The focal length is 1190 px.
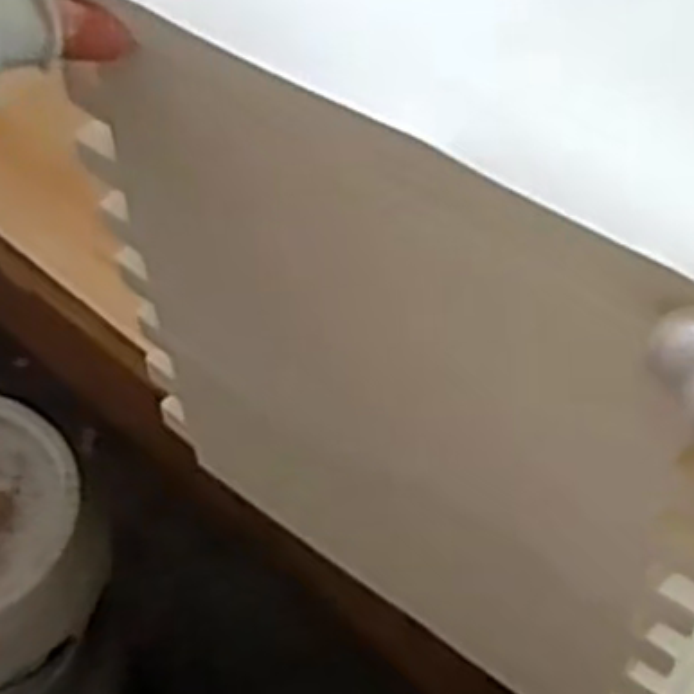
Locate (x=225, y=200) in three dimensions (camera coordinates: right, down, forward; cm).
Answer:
(-4.3, -5.1, 42.4)

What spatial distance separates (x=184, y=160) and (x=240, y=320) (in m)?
0.075

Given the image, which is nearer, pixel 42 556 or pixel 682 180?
pixel 682 180

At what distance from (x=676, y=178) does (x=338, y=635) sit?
103.2 centimetres

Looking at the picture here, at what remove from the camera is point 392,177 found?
0.349 meters

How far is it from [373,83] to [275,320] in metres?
0.126

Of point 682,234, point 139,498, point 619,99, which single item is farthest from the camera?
point 139,498

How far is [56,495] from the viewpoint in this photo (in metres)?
0.988

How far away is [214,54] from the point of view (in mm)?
374

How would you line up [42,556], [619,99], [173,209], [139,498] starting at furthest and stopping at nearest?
[139,498], [42,556], [173,209], [619,99]

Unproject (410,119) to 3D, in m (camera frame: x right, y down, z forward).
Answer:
(0.018, -0.064, 0.341)

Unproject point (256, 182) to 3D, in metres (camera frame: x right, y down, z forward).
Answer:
(-0.030, -0.055, 0.402)

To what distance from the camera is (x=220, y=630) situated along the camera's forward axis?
126.6cm

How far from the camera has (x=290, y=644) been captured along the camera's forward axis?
128.3cm

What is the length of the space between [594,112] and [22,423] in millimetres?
765

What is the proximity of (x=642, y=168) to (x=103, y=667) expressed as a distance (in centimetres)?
101.7

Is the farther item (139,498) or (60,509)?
(139,498)

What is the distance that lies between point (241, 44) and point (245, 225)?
0.075 metres

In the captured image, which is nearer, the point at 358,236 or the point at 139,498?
the point at 358,236

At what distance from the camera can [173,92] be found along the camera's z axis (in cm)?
40.3

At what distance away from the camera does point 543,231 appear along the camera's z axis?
0.322m

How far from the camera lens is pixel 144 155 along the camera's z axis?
44.8cm

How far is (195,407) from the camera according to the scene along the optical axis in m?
0.564
